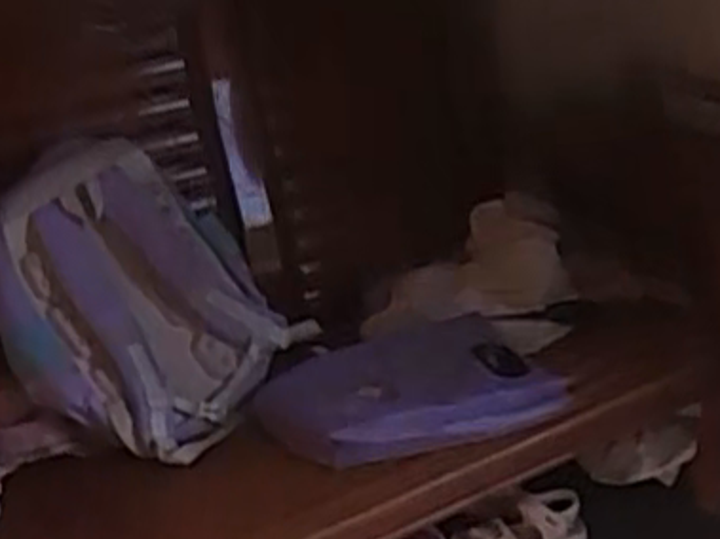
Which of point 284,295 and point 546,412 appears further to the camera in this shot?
point 284,295

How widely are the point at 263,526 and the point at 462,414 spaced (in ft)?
1.048

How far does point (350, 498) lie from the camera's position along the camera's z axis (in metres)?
1.492

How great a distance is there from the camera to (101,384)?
1643 millimetres

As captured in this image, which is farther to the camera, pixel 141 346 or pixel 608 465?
pixel 608 465

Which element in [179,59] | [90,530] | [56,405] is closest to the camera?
[90,530]

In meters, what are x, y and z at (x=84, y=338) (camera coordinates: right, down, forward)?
(-0.375, 0.094, 1.645)

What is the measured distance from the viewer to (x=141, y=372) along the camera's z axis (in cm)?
164.5

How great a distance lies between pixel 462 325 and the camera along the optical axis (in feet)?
6.335

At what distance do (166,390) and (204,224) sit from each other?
299mm

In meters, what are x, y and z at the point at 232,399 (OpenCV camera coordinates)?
(-0.185, 0.189, 1.756)

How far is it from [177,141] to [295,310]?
1.089 ft

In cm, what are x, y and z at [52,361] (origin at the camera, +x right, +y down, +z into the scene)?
(-41.9, 12.5, 164.3)

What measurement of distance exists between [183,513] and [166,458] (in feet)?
0.423

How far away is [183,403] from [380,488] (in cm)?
34.6

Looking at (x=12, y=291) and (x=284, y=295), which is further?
(x=284, y=295)

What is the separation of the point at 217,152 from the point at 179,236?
244 millimetres

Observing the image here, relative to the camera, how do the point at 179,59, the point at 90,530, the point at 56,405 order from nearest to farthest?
1. the point at 90,530
2. the point at 56,405
3. the point at 179,59

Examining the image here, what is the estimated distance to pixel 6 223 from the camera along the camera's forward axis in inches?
64.93

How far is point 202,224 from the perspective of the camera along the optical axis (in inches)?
72.74

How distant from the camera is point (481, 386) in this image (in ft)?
5.485

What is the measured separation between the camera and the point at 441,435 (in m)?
1.587

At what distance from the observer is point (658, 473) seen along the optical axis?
6.750 feet
